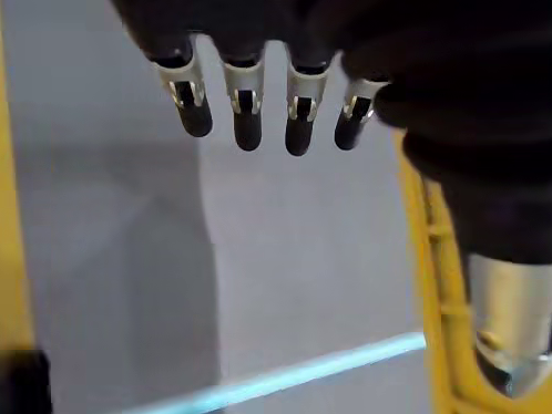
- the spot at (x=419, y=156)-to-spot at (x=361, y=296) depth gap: 0.555 m
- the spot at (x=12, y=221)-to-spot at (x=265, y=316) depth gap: 0.408 m
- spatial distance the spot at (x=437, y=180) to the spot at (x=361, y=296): 0.595 m
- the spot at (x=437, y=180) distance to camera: 0.077 m
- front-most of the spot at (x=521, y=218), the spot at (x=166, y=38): The spot at (x=521, y=218)
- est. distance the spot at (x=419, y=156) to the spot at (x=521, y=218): 0.024 m
